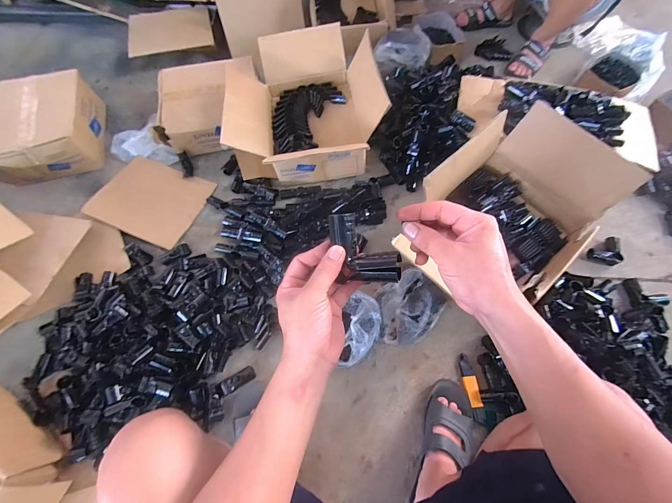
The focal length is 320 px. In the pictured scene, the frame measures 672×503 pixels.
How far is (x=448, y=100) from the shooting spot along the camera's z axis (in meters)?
1.036

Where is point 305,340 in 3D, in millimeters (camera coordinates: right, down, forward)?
(-31, 90, 319)

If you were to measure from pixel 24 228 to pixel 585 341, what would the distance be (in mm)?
1400

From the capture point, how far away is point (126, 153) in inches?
41.73

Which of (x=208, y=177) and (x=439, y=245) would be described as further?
(x=208, y=177)

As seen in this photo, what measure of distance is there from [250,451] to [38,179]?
117.6cm

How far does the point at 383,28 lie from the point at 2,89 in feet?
4.367

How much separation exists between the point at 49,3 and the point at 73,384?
1690 mm

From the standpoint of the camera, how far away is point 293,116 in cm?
99.9

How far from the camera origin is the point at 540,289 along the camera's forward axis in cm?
72.9

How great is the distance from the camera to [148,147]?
1.083 meters

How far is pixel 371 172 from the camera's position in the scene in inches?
41.46

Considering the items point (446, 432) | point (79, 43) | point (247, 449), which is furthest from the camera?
point (79, 43)

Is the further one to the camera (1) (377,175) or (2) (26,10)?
(2) (26,10)

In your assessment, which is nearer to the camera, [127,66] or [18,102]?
[18,102]

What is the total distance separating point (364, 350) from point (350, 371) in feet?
0.232

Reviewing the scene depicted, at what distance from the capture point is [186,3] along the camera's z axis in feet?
4.391

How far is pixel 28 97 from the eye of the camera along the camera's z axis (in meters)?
1.019

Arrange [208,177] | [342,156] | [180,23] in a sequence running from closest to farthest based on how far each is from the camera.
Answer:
1. [342,156]
2. [208,177]
3. [180,23]

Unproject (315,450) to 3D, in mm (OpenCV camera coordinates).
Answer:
(-47, 452, 716)

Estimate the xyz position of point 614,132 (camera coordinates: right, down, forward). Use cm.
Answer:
(81.4, -34.7, 92.2)

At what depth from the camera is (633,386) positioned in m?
0.624

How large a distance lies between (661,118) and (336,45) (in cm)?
113.3
